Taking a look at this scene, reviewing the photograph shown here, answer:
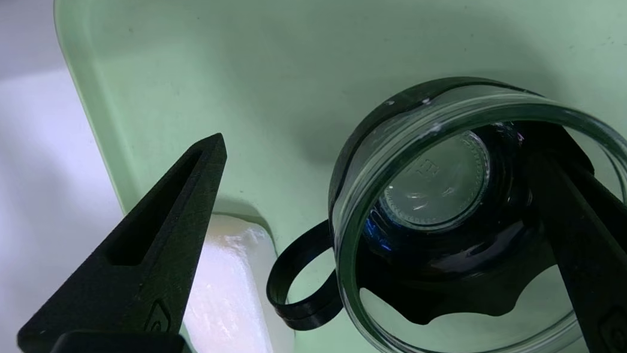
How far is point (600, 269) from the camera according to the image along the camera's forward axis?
75 millimetres

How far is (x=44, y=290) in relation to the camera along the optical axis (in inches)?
14.95

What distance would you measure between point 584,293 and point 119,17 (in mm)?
220

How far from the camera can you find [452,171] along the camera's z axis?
0.12 metres

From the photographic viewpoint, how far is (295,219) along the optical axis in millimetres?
192

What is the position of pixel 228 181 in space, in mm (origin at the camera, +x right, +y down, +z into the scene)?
(-44, 3, 205)

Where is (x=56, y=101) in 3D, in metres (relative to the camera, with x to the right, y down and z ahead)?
(-0.162, -0.048, 0.254)

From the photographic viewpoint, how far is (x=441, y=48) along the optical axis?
0.13 meters

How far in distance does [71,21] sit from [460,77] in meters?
0.20

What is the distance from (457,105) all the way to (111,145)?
202 millimetres

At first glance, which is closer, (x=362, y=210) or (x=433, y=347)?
(x=362, y=210)

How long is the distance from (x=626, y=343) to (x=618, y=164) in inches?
2.61

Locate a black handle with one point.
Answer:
[296, 285]

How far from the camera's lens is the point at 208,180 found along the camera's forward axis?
10.7 cm

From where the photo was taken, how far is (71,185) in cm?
28.4

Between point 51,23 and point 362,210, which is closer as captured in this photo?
point 362,210

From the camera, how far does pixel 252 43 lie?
166 millimetres

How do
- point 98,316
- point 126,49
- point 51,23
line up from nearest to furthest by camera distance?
point 98,316
point 126,49
point 51,23

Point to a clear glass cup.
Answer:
[437, 186]
